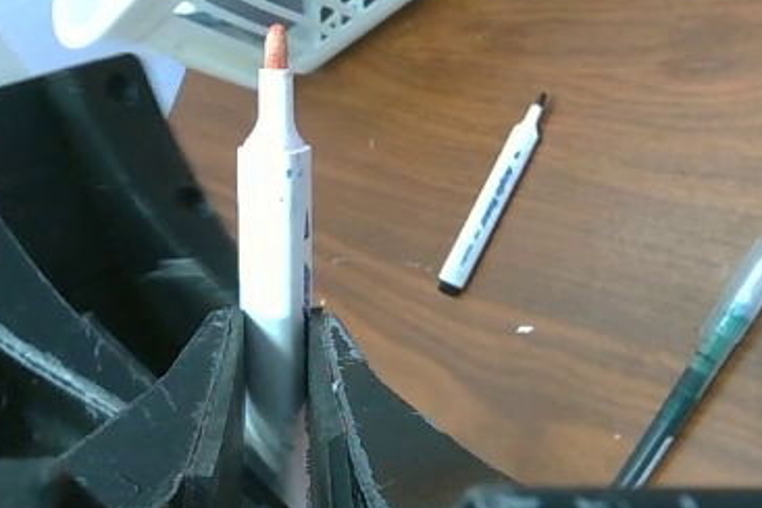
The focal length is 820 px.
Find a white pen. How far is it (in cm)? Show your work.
Location: (511, 161)
Edge pixels: (446, 293), (544, 95)
Size in the image = sqrt((544 - 446)^2 + (293 - 95)^2) = 221 px
True size: about 11.1 cm
Depth = focal length * true size / size in the image = 820 * 11.1 / 221 = 41.2 cm
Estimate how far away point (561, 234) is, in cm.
38.4
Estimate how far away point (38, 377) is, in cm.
16.3
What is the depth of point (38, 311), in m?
0.154
